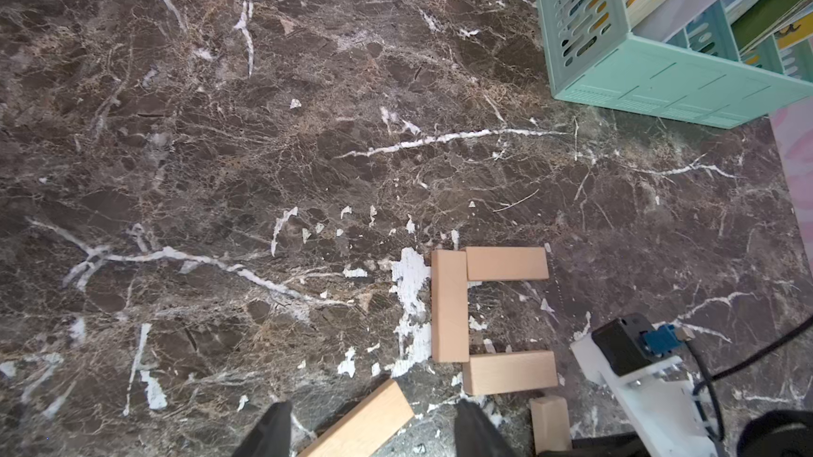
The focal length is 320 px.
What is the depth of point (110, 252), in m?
0.22
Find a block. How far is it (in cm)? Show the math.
Position in the image: (364, 430)
Edges: (337, 421), (369, 456)
Apparent span = sqrt((369 - 337)**2 + (456 - 421)**2) = 47 px
Actual span ~ 3.4 cm
Distance from the camera = focal length * actual span / apparent span = 320 * 3.4 / 47 = 23.1 cm
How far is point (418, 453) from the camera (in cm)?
25.5
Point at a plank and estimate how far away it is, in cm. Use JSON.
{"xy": [496, 373], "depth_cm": 27.0}
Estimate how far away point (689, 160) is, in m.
0.42
